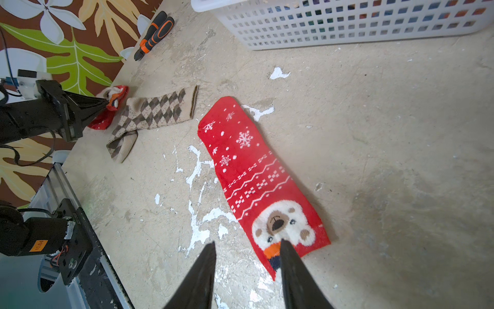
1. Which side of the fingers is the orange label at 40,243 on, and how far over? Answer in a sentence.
Taken left-right from the claw, the orange label at 40,243 is located 37.5 centimetres to the left.
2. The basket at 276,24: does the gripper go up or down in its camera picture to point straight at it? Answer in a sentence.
Going by the hand-eye camera, the hand must shift toward the basket at 276,24 up.
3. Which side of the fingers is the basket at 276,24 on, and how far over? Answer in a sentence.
The lateral move that lines the hand up with the basket at 276,24 is 3.8 centimetres to the right.
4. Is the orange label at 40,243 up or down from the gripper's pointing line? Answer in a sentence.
To aim directly at the orange label at 40,243, the end effector must shift, in its own frame, down.
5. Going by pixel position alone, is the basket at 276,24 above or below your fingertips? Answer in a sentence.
In the camera image, the basket at 276,24 is above the fingertips.
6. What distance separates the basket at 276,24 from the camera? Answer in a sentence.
The distance between the lens and the basket at 276,24 is 22.1 centimetres.
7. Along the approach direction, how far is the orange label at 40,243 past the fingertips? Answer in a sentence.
In the gripper's forward direction, the gap from the tips to the orange label at 40,243 measures 14.8 centimetres.
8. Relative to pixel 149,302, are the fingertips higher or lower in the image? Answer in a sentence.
In the image, the fingertips appear higher than pixel 149,302.
